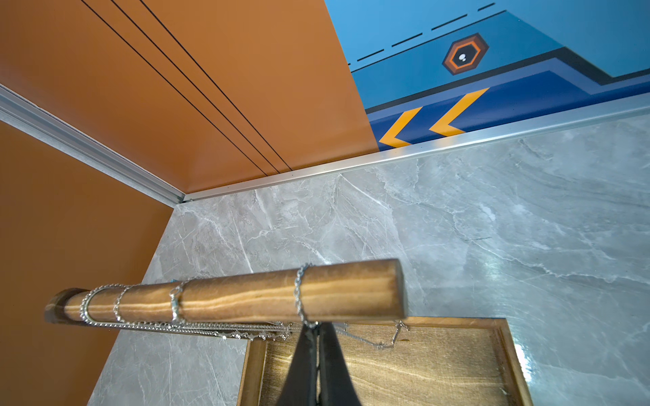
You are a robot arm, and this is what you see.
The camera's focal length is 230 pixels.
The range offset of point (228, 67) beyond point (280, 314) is 25.4 centimeters.
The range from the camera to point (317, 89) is 34.7 centimeters.
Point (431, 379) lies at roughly 23.7 centimeters from the camera.
